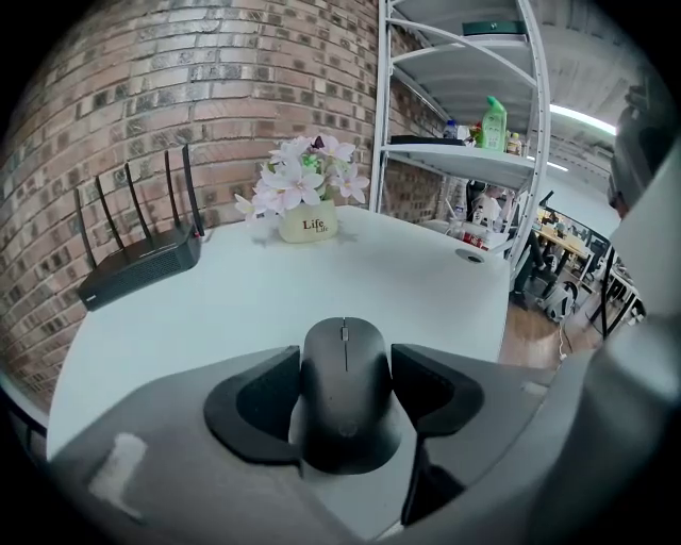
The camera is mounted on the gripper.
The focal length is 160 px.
Range to the matte black computer mouse seen at (344, 358), in inches? Tell me briefly. Close to 3 in.
What's the depth of the white desk seen at (212, 310) in this frame, in inches? Tell me briefly. Roughly 6 in.
In the actual world, the white desk seen at (212, 310) is how far from the matte black computer mouse seen at (344, 358), in inches? Tell me briefly. About 6 in, straight-line.
What's the z-distance of the spot at (358, 145) from the camera, in inches? Tell me briefly. Maybe 22 in.
Tell me which of the spot at (325, 219) and the spot at (385, 328) is more distant from the lens. Answer in a sentence. That's the spot at (325, 219).
Which is the closer of the two, the spot at (378, 347) or the spot at (438, 197)? Tell me briefly. Going with the spot at (378, 347).
Given 3.5 in, is the spot at (342, 176) nearer the camera than that? No.
Can you estimate how far the spot at (385, 328) is from the spot at (325, 219), in inches? Answer in a sentence. The distance is about 9 in.
